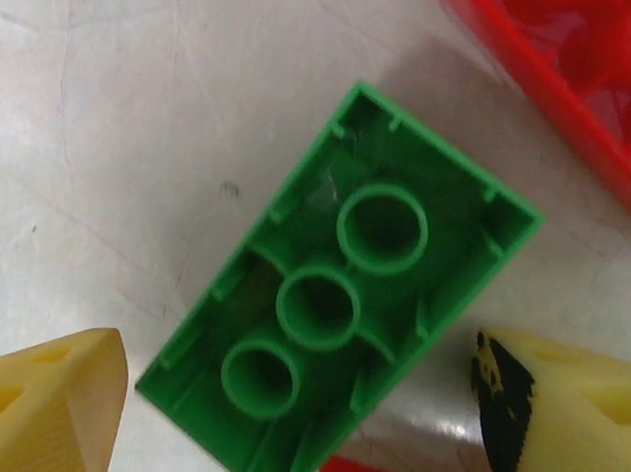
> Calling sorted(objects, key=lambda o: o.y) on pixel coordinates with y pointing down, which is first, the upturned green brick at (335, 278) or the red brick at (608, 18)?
The red brick
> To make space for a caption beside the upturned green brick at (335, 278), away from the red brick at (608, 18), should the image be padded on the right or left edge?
Left
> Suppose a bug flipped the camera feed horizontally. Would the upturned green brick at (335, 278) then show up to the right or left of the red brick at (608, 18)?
Right
